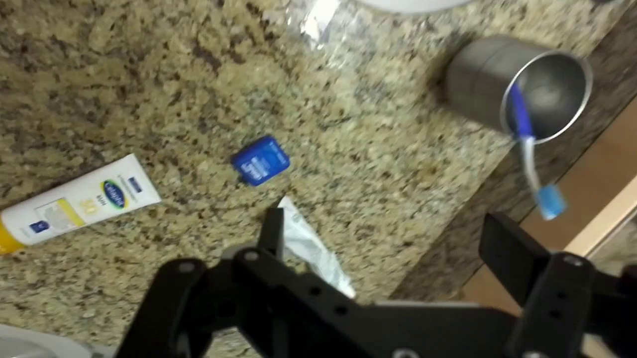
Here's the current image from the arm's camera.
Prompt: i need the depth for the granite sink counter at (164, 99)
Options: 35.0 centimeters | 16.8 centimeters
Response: 35.0 centimeters

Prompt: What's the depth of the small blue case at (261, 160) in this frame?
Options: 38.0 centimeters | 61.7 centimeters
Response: 38.0 centimeters

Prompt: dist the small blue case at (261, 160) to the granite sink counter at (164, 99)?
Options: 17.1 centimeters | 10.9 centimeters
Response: 10.9 centimeters

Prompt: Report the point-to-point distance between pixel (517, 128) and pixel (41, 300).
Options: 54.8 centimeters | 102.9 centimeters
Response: 54.8 centimeters

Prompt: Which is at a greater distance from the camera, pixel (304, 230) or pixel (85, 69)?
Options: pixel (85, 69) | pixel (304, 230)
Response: pixel (304, 230)

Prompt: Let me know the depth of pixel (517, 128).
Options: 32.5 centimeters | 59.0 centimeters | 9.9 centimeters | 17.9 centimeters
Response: 32.5 centimeters

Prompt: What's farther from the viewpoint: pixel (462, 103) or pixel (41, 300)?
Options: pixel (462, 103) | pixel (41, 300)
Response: pixel (41, 300)

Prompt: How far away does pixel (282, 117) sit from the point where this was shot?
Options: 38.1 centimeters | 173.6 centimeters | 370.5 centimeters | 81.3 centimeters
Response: 38.1 centimeters

